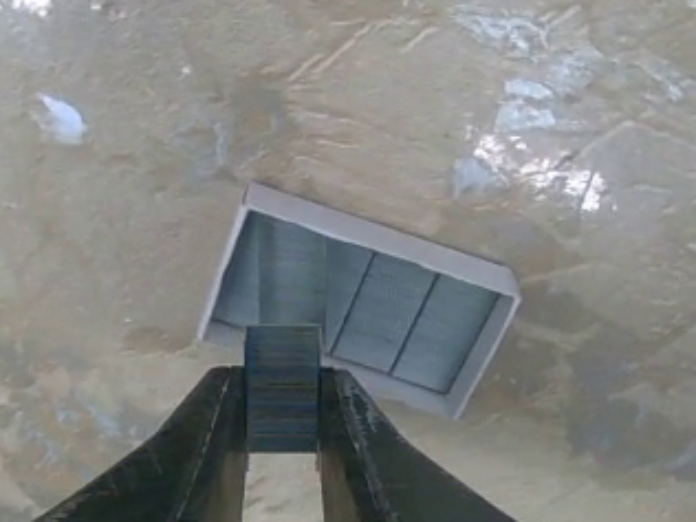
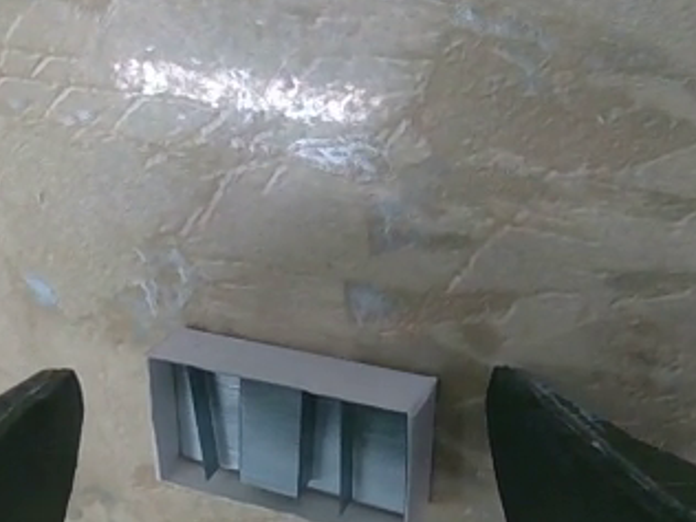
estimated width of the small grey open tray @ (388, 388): 0.03 metres
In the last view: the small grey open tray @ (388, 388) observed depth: 0.15 metres
